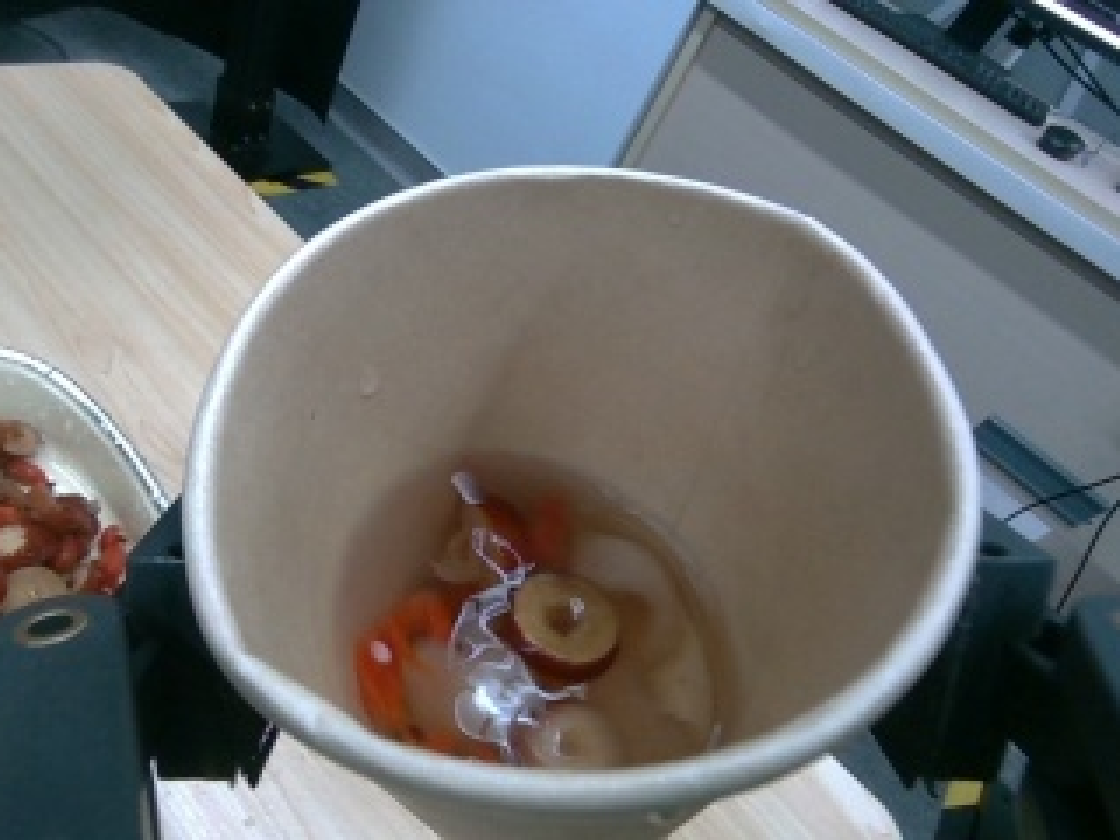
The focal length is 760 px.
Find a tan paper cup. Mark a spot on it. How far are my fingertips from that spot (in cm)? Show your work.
Where the fingertips would meet: pixel (544, 464), depth ≈ 11.2 cm
Tan paper cup: pixel (607, 323), depth ≈ 11.2 cm
Forward = object depth - fingertip depth = 11.2 - 11.2 = 0.0 cm
Right of the fingertips ≈ 0.9 cm
Down from the fingertips ≈ -2.1 cm
Straight-line distance = √(forward² + right² + down²) = √(0.0² + 0.9² + (-2.1)²) = 2.3 cm
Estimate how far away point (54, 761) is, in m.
0.051
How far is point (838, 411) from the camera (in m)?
0.087
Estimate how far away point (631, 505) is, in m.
0.136
